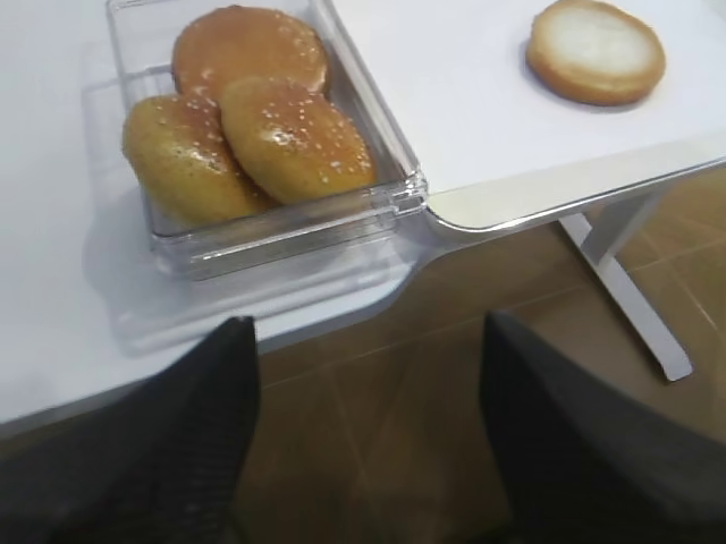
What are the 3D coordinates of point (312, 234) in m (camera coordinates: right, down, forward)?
(-0.024, -0.006, 0.259)

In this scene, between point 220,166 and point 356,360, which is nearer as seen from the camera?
point 220,166

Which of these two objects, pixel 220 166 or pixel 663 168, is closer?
pixel 220 166

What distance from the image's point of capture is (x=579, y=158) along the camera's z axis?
35.5 centimetres

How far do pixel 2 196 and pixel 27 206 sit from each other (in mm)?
17

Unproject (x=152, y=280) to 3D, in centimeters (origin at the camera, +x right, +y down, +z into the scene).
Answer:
(-10.9, 1.8, 28.7)

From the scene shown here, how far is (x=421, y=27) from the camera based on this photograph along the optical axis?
421mm

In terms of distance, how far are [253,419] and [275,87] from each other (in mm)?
199

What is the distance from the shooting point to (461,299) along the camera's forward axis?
1.326 m

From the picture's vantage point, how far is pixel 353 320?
293 mm

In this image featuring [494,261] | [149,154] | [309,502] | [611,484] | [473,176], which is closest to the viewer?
[611,484]

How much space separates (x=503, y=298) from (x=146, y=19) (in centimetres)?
109.8

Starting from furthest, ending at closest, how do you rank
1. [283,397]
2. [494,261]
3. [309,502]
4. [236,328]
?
[494,261]
[283,397]
[309,502]
[236,328]

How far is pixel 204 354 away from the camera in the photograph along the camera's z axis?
97 millimetres

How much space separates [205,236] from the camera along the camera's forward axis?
0.239 meters

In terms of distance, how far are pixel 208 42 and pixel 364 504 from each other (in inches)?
37.35

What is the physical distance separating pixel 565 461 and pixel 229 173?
0.682 ft

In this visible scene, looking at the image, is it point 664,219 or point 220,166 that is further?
point 664,219

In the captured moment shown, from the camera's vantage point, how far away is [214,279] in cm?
28.9

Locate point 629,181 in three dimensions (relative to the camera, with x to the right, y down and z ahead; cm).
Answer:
(16.2, -3.9, 34.2)

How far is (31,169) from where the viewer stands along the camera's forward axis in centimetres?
32.3

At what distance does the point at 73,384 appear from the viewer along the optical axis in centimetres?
25.5

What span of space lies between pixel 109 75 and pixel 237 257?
20.2 centimetres
